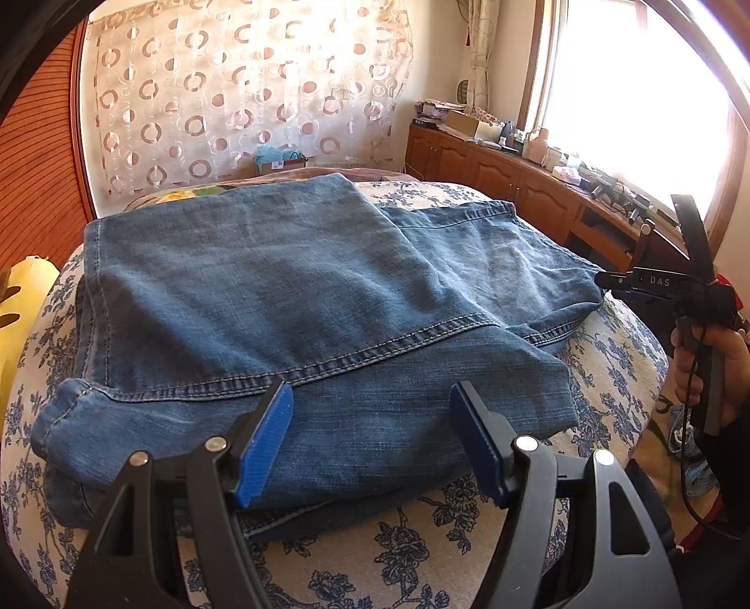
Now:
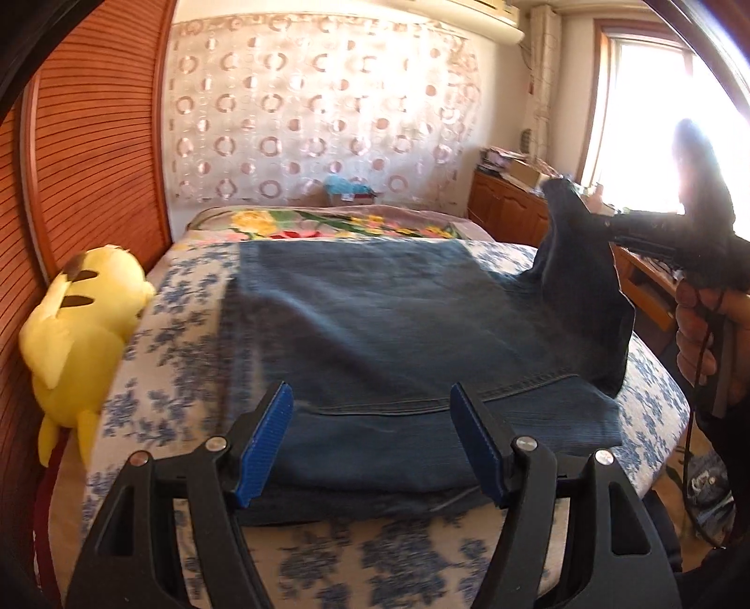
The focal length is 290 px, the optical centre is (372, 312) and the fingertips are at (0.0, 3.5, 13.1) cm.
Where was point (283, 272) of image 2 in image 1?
[125, 244]
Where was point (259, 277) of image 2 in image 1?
[104, 254]
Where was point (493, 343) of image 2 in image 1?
[364, 287]
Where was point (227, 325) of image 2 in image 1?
[80, 312]
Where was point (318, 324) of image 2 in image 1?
[140, 295]
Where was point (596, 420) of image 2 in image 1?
[528, 395]
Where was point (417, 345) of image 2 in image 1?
[255, 303]
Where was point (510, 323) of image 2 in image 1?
[398, 261]
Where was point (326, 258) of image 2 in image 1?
[168, 219]
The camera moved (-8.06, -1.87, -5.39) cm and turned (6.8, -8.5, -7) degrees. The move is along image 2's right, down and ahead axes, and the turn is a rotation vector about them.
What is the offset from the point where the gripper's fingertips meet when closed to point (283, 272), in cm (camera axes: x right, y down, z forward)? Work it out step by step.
Match in image 1: (125, 244)
Lens distortion: too large to triangulate
Estimated depth ~ 24.2 cm
Right of the camera ~ -7.7 cm
Down from the camera ~ -3.5 cm
From the fingertips = (right, down, depth) - fingertips = (-7.7, -3.5, 24.2) - (0.0, 3.5, 13.1) = (-7.7, -7.0, 11.1) cm
Between the fingers? no
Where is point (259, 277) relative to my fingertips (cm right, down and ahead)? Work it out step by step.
Match in image 1: (104, 254)
Lens distortion: too large to triangulate
Estimated depth ~ 23.2 cm
Right of the camera ~ -9.6 cm
Down from the camera ~ -2.9 cm
From the fingertips = (right, down, depth) - fingertips = (-9.6, -2.9, 23.2) - (0.0, 3.5, 13.1) = (-9.6, -6.4, 10.1) cm
Between the fingers? no
